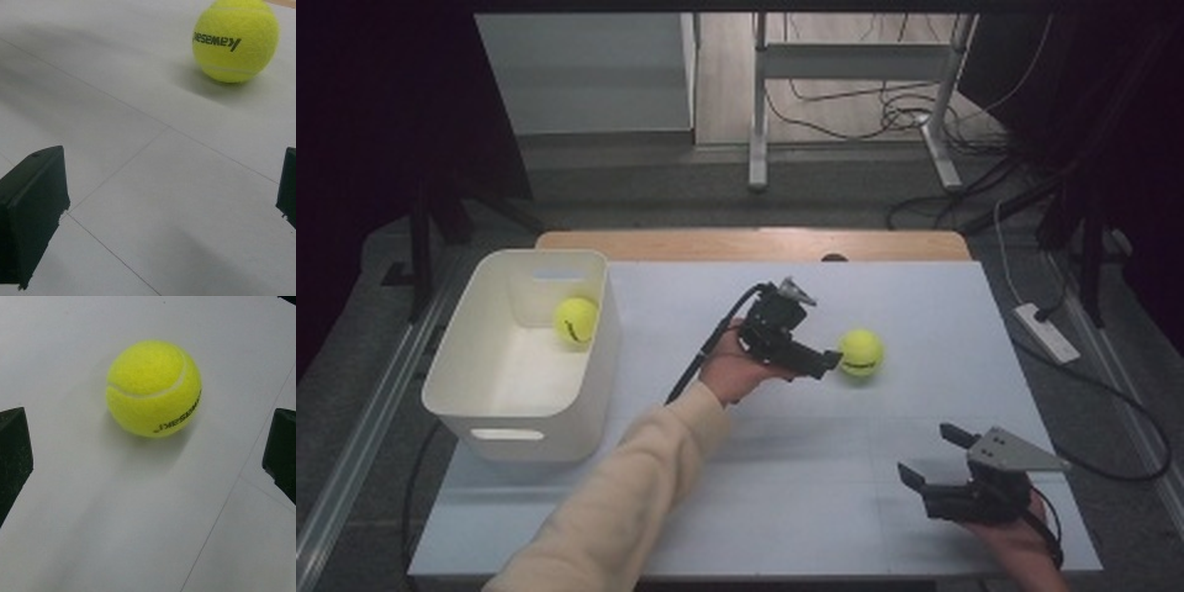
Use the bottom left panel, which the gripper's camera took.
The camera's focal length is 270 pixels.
From where the picture was taken, the ball at pixel <154, 389> is about 159 millimeters away.
The span of the ball at pixel <154, 389> from edge to edge is 61 millimeters.
